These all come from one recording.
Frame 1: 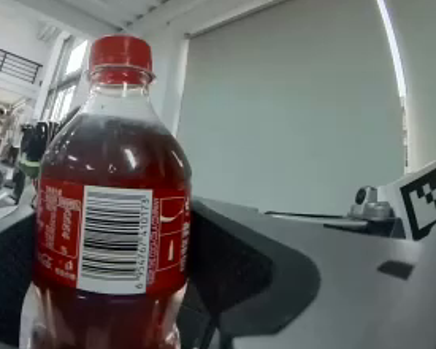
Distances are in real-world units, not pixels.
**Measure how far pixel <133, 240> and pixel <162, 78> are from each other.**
2.34m

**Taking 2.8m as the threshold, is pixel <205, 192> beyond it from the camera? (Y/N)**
N

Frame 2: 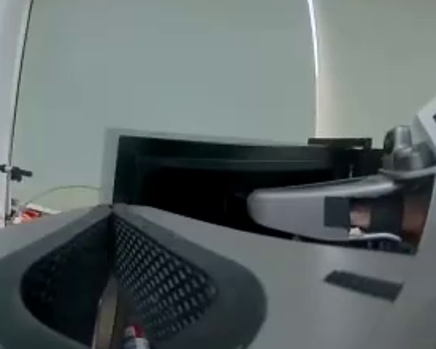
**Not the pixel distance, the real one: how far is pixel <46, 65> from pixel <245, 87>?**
1.13m

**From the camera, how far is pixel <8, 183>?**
1.04m

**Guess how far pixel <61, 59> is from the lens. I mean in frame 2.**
1.02m

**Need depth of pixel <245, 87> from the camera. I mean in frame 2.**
1.26m

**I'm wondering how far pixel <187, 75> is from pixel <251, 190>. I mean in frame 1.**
1.24m

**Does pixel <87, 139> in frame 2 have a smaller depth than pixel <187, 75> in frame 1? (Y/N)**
Y

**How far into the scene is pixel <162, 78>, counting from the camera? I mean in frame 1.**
2.17m

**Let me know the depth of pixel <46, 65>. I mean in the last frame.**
1.01m

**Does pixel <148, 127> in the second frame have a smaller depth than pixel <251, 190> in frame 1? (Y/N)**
Y

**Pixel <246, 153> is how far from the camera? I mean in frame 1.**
1.89m

